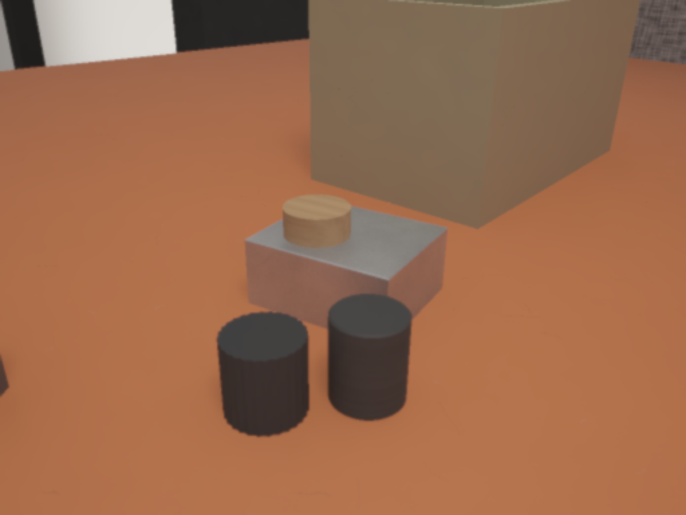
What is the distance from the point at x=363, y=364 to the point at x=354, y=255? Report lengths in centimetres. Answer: 5.7 cm.
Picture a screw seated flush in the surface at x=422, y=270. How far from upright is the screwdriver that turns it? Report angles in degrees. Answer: 90°.
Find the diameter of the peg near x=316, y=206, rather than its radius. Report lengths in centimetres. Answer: 2.6 cm.
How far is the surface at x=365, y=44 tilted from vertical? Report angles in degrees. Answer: 0°.
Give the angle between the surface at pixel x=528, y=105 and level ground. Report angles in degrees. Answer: 90°.
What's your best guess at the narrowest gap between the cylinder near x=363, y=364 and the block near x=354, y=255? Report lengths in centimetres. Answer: 1.5 cm.
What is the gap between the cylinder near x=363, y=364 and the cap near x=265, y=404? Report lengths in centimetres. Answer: 0.6 cm.
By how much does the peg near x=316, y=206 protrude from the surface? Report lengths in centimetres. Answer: 1.1 cm.
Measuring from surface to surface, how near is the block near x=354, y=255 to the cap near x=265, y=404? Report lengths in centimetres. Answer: 3.5 cm.
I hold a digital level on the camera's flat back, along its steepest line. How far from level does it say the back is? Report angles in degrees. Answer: 64°.
